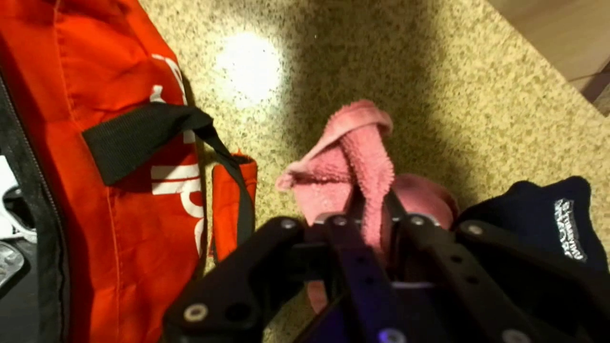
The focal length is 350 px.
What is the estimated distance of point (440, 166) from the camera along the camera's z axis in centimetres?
36.0

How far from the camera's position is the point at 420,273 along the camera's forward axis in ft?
0.381

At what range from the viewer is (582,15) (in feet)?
1.817

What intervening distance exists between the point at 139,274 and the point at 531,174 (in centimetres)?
38.2

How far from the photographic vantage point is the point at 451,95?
0.356 metres

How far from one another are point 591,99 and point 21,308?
69.7 centimetres

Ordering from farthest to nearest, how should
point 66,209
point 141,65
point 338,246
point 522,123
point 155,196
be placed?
point 522,123, point 155,196, point 141,65, point 66,209, point 338,246

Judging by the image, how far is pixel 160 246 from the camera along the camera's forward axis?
26.9 centimetres

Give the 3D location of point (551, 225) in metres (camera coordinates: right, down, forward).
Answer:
(0.243, 0.053, 0.349)

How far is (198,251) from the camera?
303 mm

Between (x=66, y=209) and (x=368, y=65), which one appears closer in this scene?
(x=66, y=209)

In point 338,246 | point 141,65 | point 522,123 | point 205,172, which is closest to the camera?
point 338,246

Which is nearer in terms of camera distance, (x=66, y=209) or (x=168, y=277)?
(x=66, y=209)

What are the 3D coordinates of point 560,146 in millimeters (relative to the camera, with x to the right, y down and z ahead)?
(267, -27, 370)

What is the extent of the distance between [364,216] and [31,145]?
174 mm

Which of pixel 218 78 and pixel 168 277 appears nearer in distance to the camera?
pixel 168 277

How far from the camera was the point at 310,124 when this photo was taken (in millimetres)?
347

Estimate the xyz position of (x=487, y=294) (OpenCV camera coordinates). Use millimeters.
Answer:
(43, 29, 83)

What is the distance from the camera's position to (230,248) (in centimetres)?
32.0

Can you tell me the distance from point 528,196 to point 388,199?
0.274 metres

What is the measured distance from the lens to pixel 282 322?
0.109 m

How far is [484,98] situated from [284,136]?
209 mm

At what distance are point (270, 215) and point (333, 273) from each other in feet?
0.788
